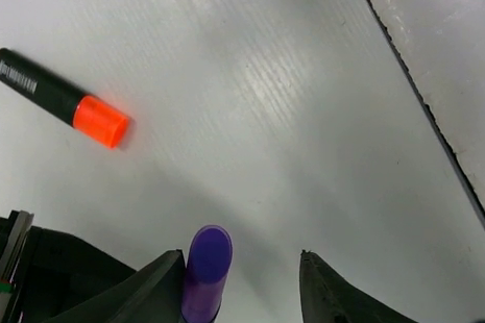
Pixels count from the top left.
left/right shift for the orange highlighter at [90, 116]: 11 centimeters left.
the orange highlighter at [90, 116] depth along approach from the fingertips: 15 centimeters.
